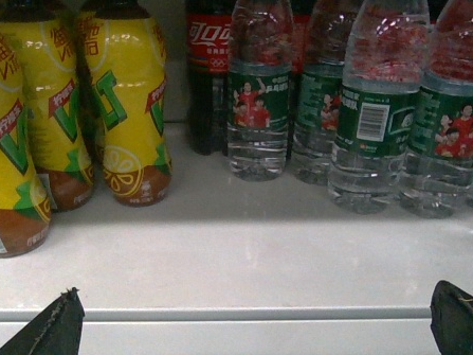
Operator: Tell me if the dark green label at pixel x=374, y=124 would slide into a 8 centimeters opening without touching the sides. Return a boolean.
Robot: True
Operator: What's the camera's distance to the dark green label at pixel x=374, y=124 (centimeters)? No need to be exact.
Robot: Looking through the camera, the dark green label at pixel x=374, y=124 is about 36 centimeters away.
